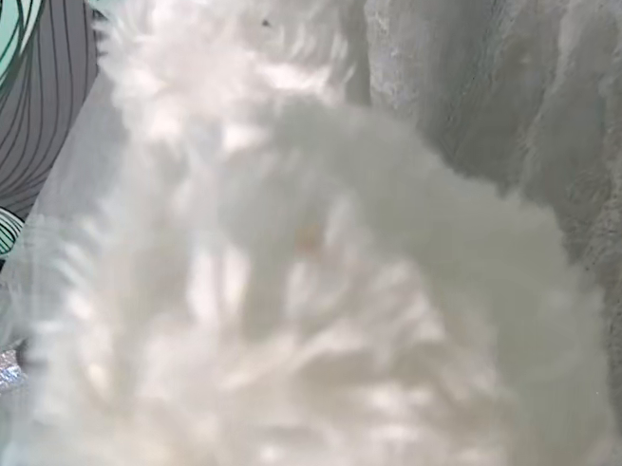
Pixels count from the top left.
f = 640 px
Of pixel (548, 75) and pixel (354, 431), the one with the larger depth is pixel (548, 75).
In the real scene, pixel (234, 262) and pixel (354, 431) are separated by 0.6 inches, point to point.
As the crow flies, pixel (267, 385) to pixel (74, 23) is 25.5 inches.
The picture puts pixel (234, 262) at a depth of 2.2 inches.
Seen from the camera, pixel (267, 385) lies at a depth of 2.1 inches.
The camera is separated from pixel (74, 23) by 25.3 inches.
